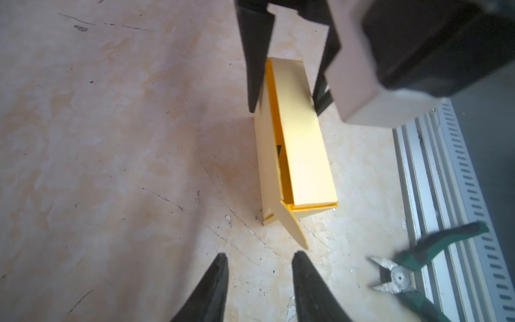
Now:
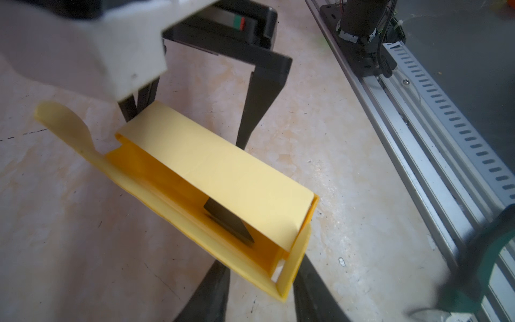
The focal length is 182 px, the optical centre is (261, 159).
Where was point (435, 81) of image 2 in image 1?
[457, 118]
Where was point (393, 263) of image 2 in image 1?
[371, 225]
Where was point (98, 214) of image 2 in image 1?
[167, 105]
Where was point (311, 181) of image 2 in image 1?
[330, 149]
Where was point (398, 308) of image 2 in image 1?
[363, 252]
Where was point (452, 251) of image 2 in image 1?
[416, 235]
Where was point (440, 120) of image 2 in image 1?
[447, 148]
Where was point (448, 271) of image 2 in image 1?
[408, 245]
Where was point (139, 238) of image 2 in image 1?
[193, 133]
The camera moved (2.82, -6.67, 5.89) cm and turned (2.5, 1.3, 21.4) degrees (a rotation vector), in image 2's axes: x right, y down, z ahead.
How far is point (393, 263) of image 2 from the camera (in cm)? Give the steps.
Match in image 1: (371, 225)
Lens distortion: small, but non-square pixels can throw off triangulation
Depth ≈ 18.9 cm
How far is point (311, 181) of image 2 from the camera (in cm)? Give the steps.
Match in image 1: (330, 149)
Lens distortion: small
With the camera's turn undone = (330, 149) rotated by (-2.5, -1.3, -21.4) degrees = (318, 133)
Disparity in y = 133 − 181 = -48 px
Pixels from centre = 133 − 159 = -26 px
Depth = (focal length × move down − pixels from centre × move ahead) ÷ disparity = (182 × (-6.67) − (-26) × 5.89) ÷ (-48) = (-1213.94 − (-153.14)) ÷ (-48) = -1060.8 ÷ (-48) = 22.1 cm
